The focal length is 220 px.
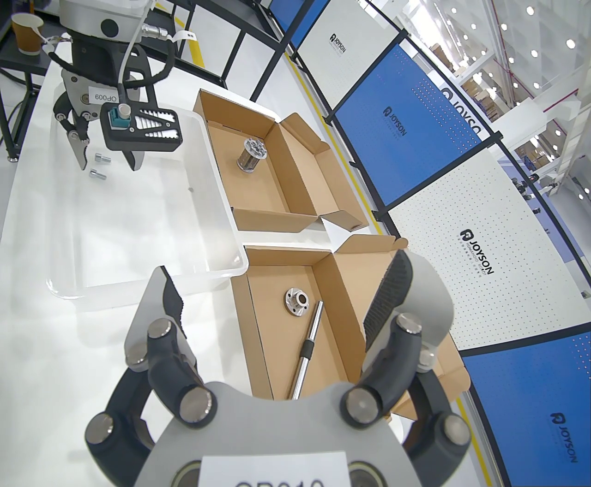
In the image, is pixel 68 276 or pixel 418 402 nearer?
pixel 418 402

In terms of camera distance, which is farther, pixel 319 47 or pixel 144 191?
pixel 319 47

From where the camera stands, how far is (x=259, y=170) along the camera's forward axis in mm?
572

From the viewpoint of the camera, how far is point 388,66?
7.008 feet

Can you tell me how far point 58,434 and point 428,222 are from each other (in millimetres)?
2349

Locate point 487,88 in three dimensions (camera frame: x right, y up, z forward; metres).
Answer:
(3.139, 2.392, 3.218)

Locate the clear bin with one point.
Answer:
(213, 271)

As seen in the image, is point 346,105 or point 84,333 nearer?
point 84,333

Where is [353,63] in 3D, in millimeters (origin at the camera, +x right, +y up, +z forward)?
(690, 1862, 2261)

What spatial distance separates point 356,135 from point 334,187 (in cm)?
212.6

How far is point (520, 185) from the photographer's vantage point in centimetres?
158.4

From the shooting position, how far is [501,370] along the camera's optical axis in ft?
4.826

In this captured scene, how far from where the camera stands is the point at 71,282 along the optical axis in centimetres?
25.1

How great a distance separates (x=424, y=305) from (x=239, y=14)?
46.06 inches

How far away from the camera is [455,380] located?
16.42 inches

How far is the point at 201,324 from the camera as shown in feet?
1.025

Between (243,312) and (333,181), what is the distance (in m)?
0.516

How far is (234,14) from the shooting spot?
2.538 feet
